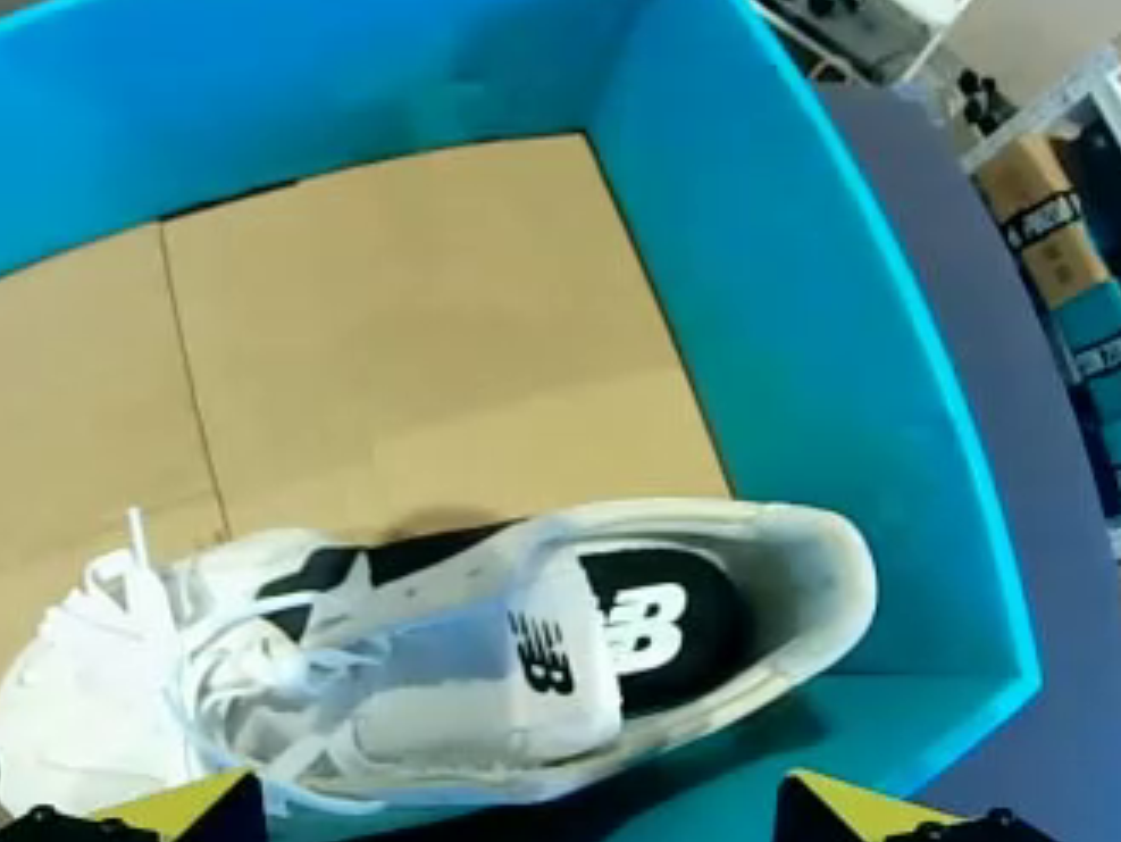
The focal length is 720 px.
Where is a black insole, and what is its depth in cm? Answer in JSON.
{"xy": [676, 618], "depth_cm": 25.1}
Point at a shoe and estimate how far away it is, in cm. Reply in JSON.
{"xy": [420, 680], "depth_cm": 18.0}
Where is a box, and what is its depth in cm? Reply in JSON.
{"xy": [172, 90], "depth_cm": 20.2}
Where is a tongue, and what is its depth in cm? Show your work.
Position in the image: (502, 680)
Opposite edges: (371, 752), (602, 636)
Span in the image = sqrt((602 - 371)**2 + (752 - 636)**2) = 258 px
Physical span ~ 6.6 cm
Depth = focal length * physical span / span in the image = 720 * 6.6 / 258 = 18.4 cm
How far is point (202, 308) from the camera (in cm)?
27.3
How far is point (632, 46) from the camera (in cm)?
26.4
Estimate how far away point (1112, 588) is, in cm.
39.2
